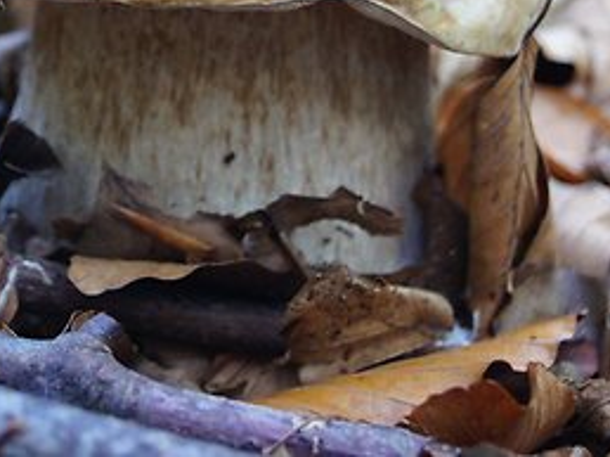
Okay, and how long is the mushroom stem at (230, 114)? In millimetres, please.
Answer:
About 69 millimeters
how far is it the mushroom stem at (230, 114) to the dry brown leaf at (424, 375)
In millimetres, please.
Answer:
About 56 millimeters
